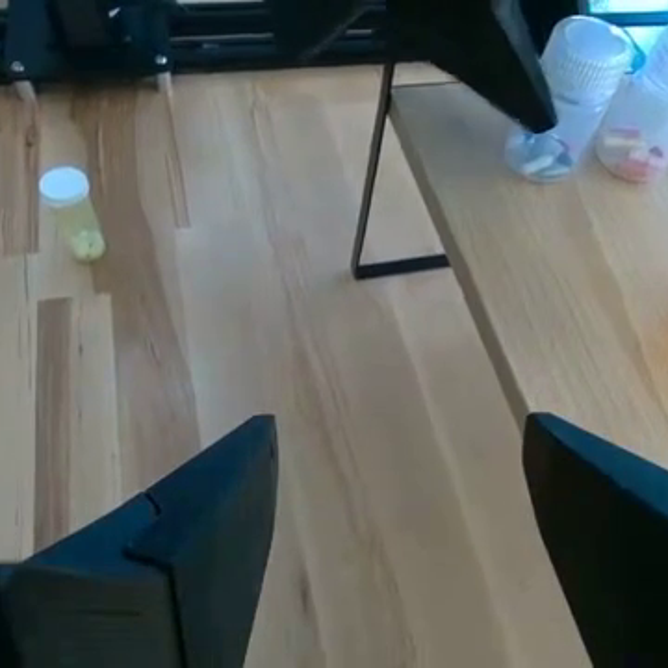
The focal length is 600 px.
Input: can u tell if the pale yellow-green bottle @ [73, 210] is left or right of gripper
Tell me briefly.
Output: Relative to the end effector, the pale yellow-green bottle @ [73, 210] falls on the left.
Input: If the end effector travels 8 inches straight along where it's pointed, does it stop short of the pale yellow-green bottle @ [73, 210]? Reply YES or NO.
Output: YES
